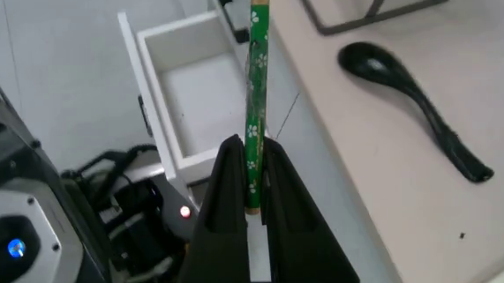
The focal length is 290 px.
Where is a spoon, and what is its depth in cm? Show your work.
Location: (364, 59)
Edge pixels: (348, 45), (493, 174)
Span in pixels = sqrt((493 - 348)**2 + (174 - 45)**2) = 194 px
Actual span ~ 16.8 cm
Distance from the camera = focal length * actual span / span in pixels = 290 * 16.8 / 194 = 25.1 cm
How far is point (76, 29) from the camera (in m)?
1.200
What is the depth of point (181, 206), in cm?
76.9
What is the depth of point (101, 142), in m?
1.061
